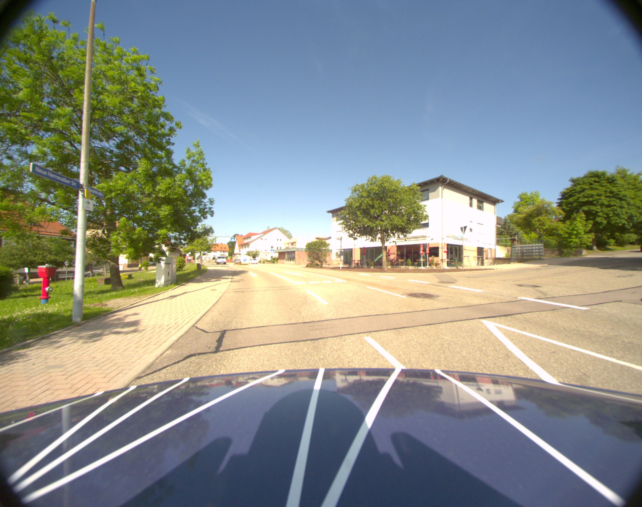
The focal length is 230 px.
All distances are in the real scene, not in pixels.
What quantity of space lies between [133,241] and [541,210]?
4439 centimetres

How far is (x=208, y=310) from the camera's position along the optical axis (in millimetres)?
6902

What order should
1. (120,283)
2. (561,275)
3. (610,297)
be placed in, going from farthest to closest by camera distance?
(561,275) → (120,283) → (610,297)

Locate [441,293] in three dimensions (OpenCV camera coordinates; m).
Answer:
(5.13, 1.62, 9.71)

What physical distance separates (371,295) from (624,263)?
25366 mm

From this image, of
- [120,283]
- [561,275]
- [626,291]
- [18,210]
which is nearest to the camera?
[18,210]

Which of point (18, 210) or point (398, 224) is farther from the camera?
point (398, 224)

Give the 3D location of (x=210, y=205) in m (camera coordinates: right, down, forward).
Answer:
(-7.45, -3.38, 15.08)

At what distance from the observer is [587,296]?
8.59m

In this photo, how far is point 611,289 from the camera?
9.48 m

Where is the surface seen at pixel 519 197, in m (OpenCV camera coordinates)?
(47.70, -14.20, 54.59)

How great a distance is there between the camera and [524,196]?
175 feet

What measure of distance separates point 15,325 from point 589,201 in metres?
48.5

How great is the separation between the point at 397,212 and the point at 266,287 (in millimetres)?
11925

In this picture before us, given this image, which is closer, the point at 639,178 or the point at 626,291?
the point at 626,291

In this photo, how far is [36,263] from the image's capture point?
115 feet

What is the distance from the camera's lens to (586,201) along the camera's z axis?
29338 millimetres

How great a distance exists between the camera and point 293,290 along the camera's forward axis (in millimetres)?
10886

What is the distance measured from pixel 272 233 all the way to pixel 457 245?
6475 centimetres

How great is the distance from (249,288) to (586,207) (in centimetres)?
4341

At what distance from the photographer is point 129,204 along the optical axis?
9118 millimetres

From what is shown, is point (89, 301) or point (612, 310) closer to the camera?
point (612, 310)

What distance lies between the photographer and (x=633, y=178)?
2992 cm
